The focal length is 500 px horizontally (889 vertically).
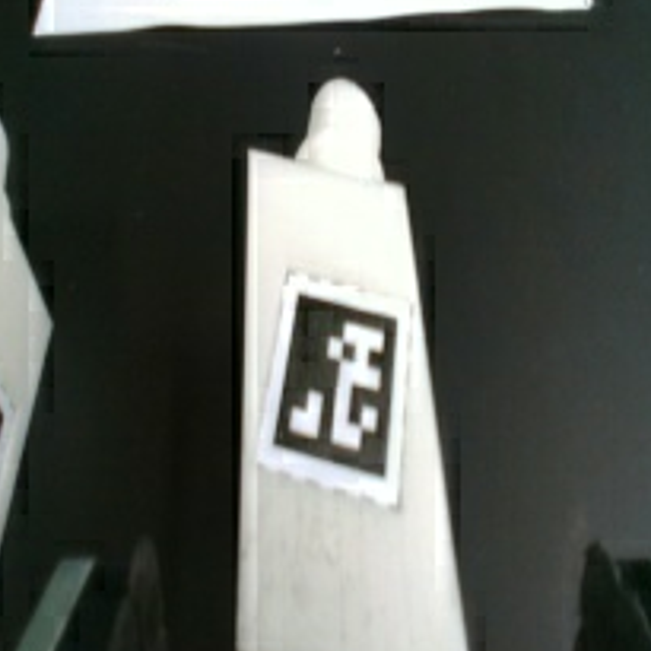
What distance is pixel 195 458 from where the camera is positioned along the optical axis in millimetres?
126

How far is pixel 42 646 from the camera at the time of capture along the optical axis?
2.63 inches

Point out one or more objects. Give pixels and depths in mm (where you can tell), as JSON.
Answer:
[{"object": "marker board", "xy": [296, 1]}, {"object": "black tabletop", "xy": [550, 331], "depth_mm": 139}, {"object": "leg", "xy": [335, 411], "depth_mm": 88}]

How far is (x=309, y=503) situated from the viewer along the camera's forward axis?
8.2 cm

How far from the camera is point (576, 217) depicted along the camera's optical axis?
0.506ft

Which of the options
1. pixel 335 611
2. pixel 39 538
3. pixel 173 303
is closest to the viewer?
pixel 335 611

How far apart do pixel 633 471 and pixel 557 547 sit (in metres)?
0.03

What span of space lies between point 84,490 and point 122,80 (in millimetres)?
91

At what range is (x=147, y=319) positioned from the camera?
142 mm

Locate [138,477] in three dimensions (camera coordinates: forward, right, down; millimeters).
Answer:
(125, -46, 21)

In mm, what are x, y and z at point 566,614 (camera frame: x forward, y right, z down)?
(111, 54, 36)

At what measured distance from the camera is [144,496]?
4.84 inches

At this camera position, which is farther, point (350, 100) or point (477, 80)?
point (477, 80)

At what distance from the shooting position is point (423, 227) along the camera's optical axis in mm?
153

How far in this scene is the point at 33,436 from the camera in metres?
0.13

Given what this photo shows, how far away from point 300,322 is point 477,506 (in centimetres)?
5.5

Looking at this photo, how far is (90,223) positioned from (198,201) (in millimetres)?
32

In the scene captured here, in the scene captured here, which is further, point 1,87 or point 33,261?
point 1,87
